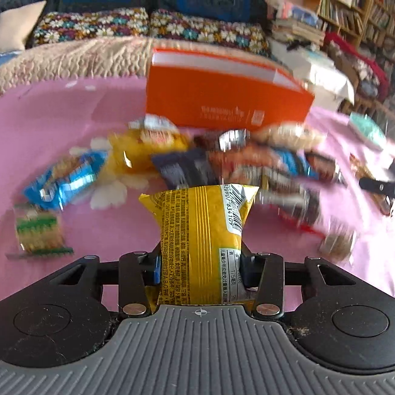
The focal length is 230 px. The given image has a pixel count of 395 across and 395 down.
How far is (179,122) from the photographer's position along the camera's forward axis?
1.149ft

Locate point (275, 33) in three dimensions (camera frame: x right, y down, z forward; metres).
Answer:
(0.529, -1.131, 1.202)

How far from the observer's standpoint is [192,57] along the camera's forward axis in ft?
1.36

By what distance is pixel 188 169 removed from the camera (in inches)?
9.50

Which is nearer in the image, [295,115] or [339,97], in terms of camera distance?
[295,115]

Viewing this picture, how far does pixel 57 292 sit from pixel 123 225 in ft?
0.52

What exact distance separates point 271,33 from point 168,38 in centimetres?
77.6

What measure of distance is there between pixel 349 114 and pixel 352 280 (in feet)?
6.03

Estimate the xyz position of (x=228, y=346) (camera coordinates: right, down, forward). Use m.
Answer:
(0.007, 0.037, 0.048)

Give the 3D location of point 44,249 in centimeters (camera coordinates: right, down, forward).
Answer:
(-13.5, 4.7, 16.4)

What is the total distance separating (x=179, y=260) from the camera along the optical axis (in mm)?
109

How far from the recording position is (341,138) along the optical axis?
0.50 m

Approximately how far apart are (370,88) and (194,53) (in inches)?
64.32

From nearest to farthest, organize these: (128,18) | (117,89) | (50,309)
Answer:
(50,309)
(117,89)
(128,18)

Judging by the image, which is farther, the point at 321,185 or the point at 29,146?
the point at 321,185

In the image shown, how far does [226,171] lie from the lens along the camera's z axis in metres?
0.24

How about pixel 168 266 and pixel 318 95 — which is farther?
pixel 318 95

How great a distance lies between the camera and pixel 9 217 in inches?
7.40

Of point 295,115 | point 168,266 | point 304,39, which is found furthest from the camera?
point 304,39

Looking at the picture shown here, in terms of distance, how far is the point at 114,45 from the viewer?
0.78 meters

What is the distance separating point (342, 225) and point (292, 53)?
46.43 inches

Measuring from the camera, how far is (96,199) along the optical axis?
233 mm

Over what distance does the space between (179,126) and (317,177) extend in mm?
240
